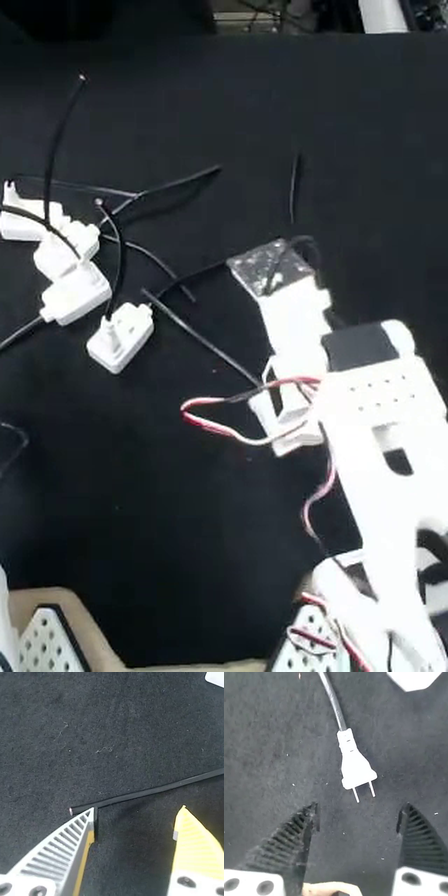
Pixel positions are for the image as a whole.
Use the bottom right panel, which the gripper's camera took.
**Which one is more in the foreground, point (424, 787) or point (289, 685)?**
Going with point (289, 685).

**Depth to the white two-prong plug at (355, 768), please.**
I'd estimate 14.8 cm.

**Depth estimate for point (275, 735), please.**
Depth: 14.9 cm.

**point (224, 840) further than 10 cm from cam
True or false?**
True.

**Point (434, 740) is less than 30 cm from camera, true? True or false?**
True.

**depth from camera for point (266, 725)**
Roughly 14.6 cm.

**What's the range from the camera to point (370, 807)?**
Somewhere near 16.8 cm.

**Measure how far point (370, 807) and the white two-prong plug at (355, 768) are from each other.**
They're about 3.8 cm apart.

